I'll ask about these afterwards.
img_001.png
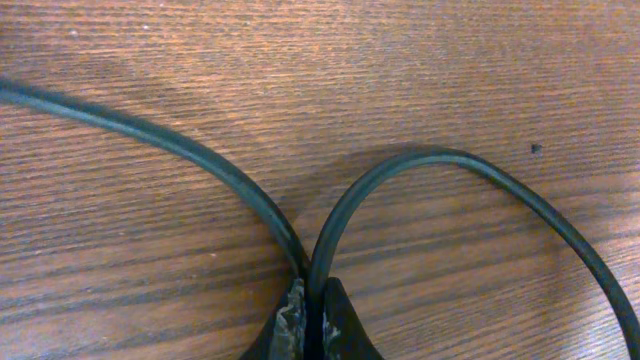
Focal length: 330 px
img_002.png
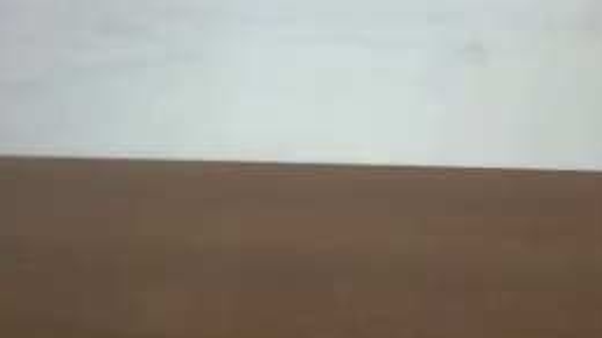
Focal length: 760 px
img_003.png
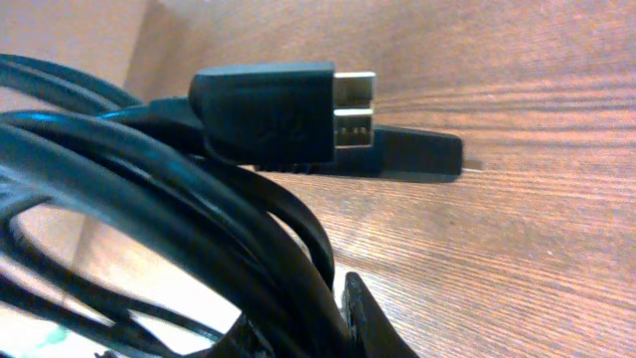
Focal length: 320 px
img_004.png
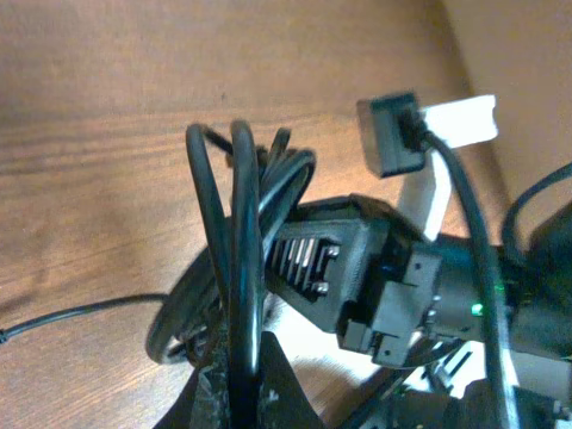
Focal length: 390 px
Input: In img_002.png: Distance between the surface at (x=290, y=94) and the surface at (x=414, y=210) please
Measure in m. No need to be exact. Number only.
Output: 0.16
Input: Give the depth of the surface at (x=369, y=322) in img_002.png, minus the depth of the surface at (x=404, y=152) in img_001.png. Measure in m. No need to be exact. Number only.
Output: 0.32
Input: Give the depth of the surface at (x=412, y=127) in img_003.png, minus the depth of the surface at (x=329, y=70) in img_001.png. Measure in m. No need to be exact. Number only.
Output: 0.10
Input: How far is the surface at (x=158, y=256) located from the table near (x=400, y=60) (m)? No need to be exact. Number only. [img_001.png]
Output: 0.11
